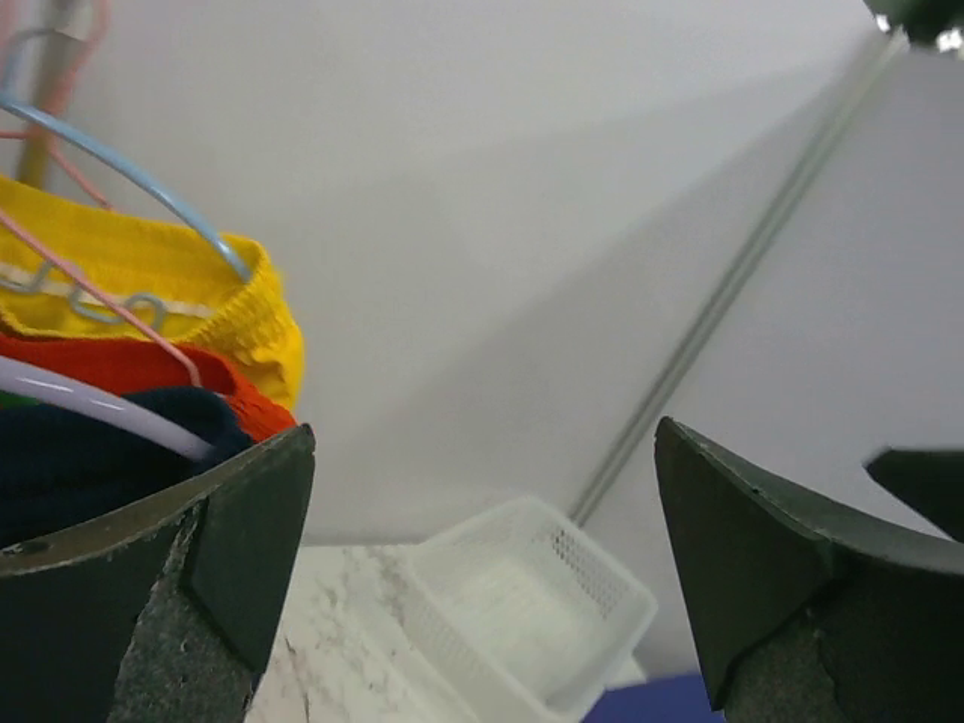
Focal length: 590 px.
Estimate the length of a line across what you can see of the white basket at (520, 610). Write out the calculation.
Actual size ≈ 26.2 cm
Edges: (434, 538), (602, 690)
Apparent size = √((602 - 434)² + (690 - 538)²) = 227 px
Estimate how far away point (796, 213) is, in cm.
86.3
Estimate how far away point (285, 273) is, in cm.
58.1
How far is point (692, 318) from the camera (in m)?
0.939
